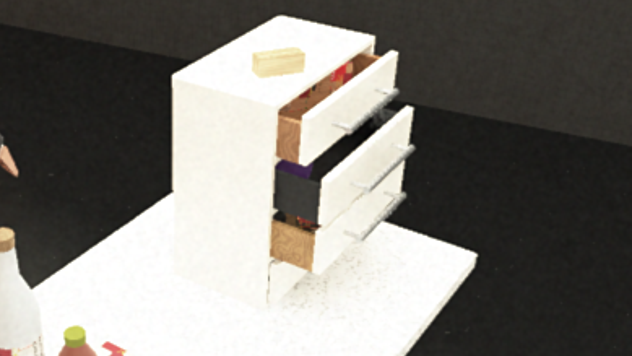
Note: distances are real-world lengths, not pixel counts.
> How far apart, point to point, are the spot at (93,325) and the spot at (458,316)?
The estimated distance from the spot at (458,316) to the spot at (93,325) is 1.50 meters.
> How far apart, point to point, are the bottle at (15,342) and the spot at (367,218)?
The estimated distance from the spot at (367,218) to the bottle at (15,342) is 0.64 meters.
> How far apart, point to point, are the block at (278,62) and the spot at (142,285)?
The estimated distance from the spot at (142,285) to the block at (278,62) is 0.44 meters.
> How far apart, point to point, are the spot at (234,173) and the spot at (286,260)?
The estimated distance from the spot at (286,260) to the spot at (234,173) is 0.16 meters.
